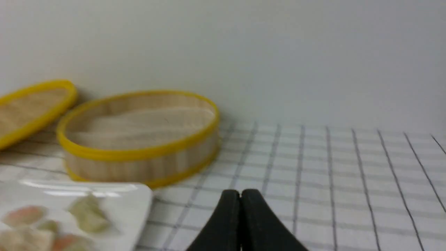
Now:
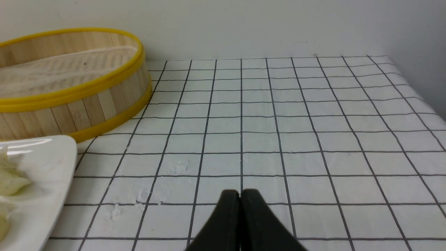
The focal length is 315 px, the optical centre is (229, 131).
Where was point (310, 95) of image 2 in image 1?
[369, 169]
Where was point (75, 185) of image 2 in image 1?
[146, 230]
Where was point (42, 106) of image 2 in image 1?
[129, 157]
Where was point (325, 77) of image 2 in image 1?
[385, 151]
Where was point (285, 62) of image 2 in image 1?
[346, 132]
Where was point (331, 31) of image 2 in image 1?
[395, 106]
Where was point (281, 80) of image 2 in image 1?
[341, 150]
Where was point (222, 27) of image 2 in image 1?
[287, 95]
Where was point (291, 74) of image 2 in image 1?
[351, 145]
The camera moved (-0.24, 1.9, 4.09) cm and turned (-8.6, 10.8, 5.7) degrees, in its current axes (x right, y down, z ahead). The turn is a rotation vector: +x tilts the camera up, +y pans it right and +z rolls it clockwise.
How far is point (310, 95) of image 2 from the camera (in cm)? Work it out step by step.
Match in image 1: (369, 169)
Lens distortion: small
Without the rotation = (369, 169) rotated by (8.6, -10.8, -5.7) degrees = (303, 110)
Parallax in y = 110 - 95 = 15 px
Pixels from centre = 110 - 131 = -21 px
Depth = (focal length · move down - pixels from centre · move ahead) / parallax = (315 · 1.9 - (-21) · 4.09) / 15 = (598.5 - (-85.89)) / 15 = 684.39 / 15 = 45.6 cm
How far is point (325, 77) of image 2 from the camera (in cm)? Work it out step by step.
Match in image 1: (385, 151)
Lens distortion: small
Without the rotation = (385, 151) rotated by (8.6, -10.8, -5.7) degrees = (316, 92)
Parallax in y = 92 - 77 = 15 px
Pixels from centre = 92 - 131 = -39 px
Depth = (focal length · move down - pixels from centre · move ahead) / parallax = (315 · 1.9 - (-39) · 4.09) / 15 = (598.5 - (-159.51)) / 15 = 758.01 / 15 = 50.5 cm
